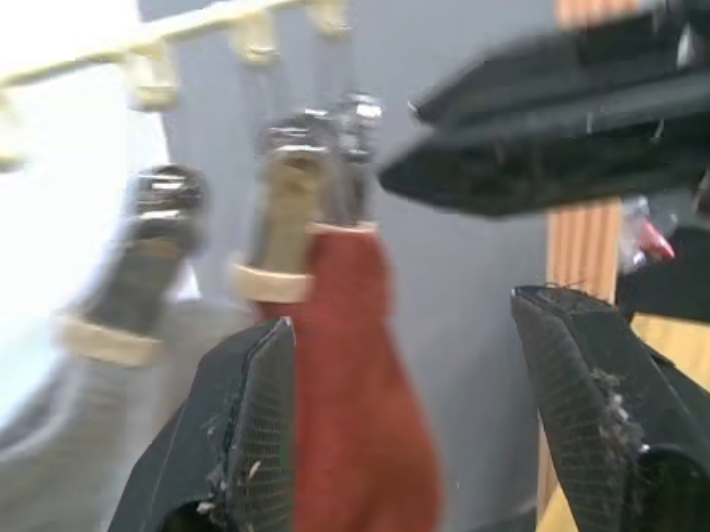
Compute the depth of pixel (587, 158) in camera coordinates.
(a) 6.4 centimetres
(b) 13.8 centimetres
b

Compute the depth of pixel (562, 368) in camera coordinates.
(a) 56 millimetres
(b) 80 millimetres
b

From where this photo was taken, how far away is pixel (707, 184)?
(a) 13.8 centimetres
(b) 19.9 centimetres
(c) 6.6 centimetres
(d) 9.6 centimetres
a

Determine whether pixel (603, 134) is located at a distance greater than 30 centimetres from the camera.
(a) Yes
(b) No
b

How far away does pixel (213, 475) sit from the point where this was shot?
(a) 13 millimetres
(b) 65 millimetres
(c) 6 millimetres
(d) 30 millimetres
b

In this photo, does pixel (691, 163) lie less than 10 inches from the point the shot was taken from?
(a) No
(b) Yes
b

